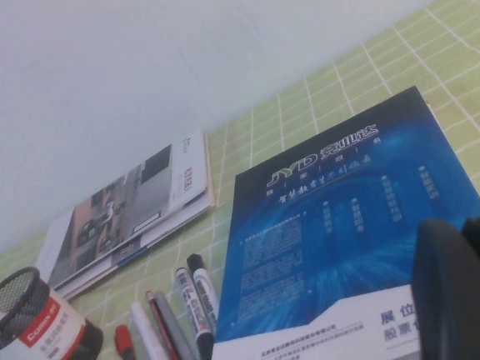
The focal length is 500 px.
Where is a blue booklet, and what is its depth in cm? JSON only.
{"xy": [328, 214], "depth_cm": 40.3}
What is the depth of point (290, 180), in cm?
47.7
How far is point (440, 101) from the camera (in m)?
0.495
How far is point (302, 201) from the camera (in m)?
0.439
